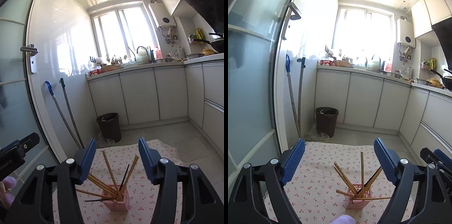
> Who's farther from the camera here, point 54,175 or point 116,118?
point 116,118
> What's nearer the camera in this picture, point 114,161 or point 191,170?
point 191,170
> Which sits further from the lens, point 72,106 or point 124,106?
point 124,106
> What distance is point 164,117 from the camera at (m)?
1.225
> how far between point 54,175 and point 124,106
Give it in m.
1.250
